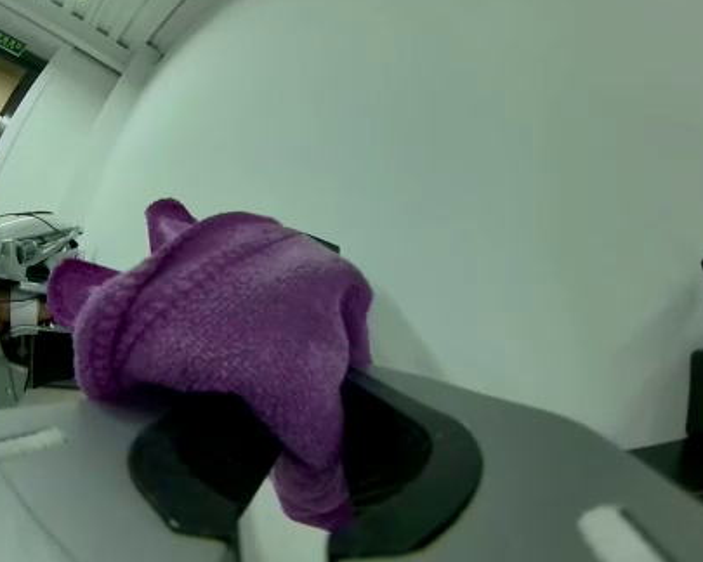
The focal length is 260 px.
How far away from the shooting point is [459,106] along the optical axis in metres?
0.251

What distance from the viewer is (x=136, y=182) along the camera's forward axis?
737mm

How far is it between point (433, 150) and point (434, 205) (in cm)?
6.6

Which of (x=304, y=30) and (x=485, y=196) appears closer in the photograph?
(x=485, y=196)

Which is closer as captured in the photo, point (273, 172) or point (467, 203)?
point (467, 203)

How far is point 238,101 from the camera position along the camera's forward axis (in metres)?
0.478

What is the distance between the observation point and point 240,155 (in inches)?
16.61

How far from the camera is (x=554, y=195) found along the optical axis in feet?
0.666

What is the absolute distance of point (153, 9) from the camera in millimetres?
1020

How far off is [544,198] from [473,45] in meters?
0.228

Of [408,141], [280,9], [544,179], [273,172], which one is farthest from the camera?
[280,9]

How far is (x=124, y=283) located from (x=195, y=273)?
0.022 metres

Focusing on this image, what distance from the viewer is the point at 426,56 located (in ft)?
0.906

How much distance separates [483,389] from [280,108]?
1.642ft

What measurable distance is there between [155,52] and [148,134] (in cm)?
180.0

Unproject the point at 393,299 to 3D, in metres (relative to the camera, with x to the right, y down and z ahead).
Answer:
(0.040, 0.018, 0.260)

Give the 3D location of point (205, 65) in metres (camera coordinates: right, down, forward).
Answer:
(-0.537, -0.803, 0.678)

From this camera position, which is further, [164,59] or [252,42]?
[164,59]

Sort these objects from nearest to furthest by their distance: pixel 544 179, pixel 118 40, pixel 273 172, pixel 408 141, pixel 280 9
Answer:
pixel 544 179
pixel 408 141
pixel 273 172
pixel 280 9
pixel 118 40

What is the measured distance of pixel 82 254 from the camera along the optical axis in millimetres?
836

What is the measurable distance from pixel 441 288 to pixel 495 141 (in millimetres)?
159

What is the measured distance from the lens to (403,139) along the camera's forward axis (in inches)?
10.94

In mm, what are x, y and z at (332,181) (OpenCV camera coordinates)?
(-22, -125, 314)
